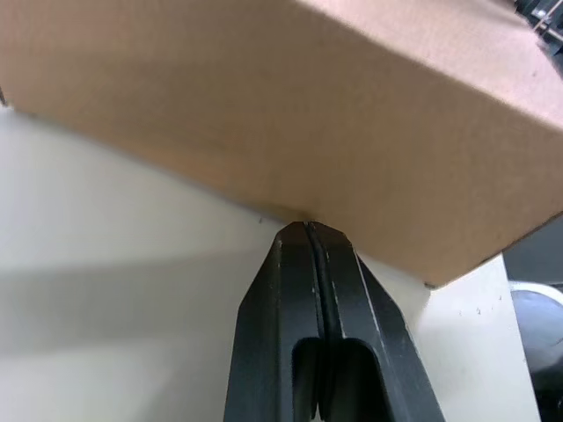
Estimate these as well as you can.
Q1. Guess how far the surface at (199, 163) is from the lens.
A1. roughly 0.093 m

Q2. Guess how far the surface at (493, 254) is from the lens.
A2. roughly 0.089 m

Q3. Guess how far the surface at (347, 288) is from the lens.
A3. roughly 0.065 m

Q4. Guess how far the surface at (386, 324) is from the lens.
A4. roughly 0.061 m

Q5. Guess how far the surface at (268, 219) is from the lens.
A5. roughly 0.101 m

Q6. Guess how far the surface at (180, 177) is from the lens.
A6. roughly 0.100 m

